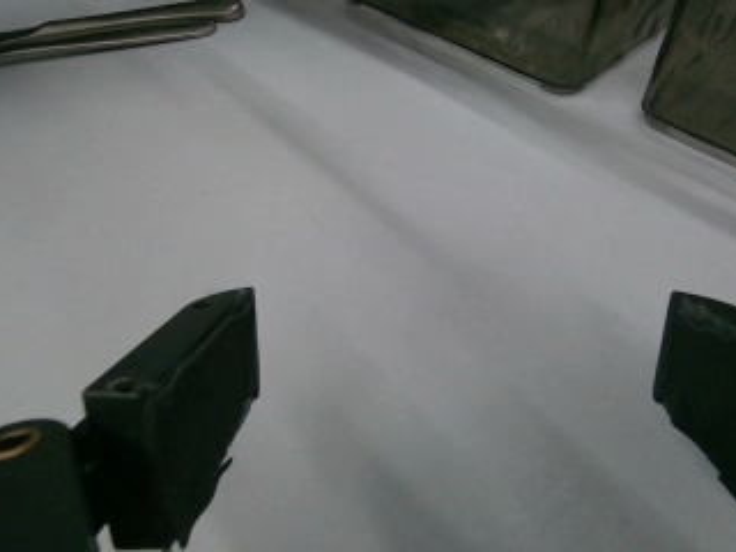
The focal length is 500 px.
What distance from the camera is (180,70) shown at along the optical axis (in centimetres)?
25.1

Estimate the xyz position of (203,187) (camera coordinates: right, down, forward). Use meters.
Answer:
(-0.062, -0.033, 0.194)

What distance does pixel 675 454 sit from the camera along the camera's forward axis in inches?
4.40

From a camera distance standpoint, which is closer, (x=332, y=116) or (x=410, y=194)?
(x=410, y=194)

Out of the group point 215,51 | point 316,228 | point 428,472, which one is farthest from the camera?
point 215,51

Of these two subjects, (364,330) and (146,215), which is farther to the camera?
(146,215)

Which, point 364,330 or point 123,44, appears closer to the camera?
point 364,330

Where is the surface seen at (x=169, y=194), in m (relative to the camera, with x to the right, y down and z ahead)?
(-0.074, -0.031, 0.194)

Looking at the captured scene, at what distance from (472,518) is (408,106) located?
15.8cm

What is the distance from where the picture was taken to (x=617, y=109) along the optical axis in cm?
18.9

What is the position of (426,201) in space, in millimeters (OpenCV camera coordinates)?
(21, -26, 173)

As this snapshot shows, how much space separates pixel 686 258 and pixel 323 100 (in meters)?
0.155

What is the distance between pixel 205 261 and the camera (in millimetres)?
170

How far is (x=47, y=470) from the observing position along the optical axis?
54 mm

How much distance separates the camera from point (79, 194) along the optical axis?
0.202m

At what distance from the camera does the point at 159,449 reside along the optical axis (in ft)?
0.199

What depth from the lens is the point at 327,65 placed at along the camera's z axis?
23.5cm

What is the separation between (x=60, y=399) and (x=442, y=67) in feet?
0.625

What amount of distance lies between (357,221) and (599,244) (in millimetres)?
79

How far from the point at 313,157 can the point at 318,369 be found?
9.1 centimetres

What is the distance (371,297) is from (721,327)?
0.095 meters

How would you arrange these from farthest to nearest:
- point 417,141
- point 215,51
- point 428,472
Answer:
point 215,51 → point 417,141 → point 428,472

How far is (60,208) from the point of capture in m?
0.199
